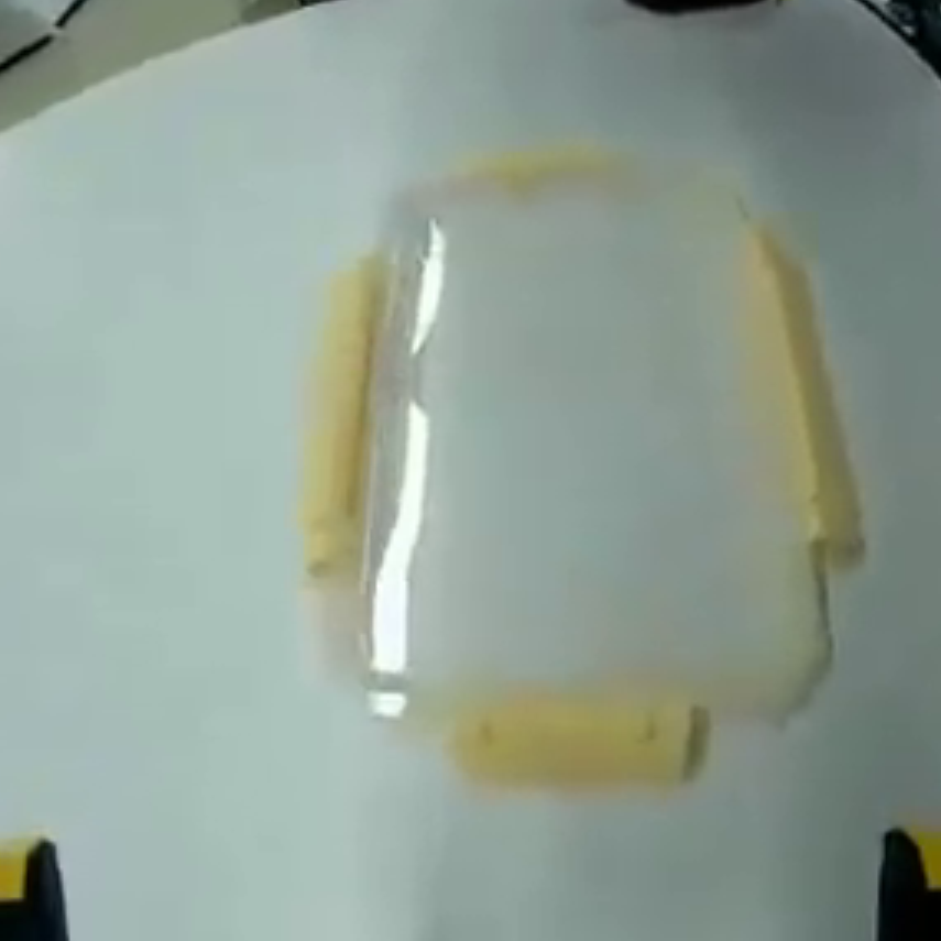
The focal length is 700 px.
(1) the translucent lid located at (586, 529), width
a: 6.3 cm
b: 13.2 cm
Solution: b
